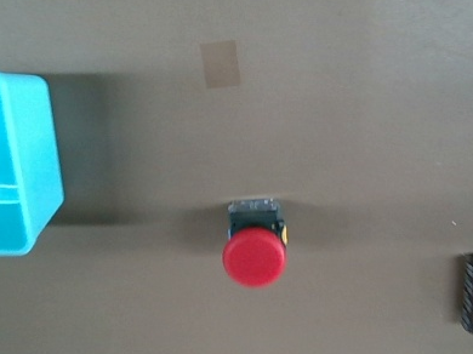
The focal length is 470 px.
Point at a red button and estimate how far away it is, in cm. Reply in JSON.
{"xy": [254, 253], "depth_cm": 29.4}
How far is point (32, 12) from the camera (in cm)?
30.8
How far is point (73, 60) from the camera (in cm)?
31.9
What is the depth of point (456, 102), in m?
0.337
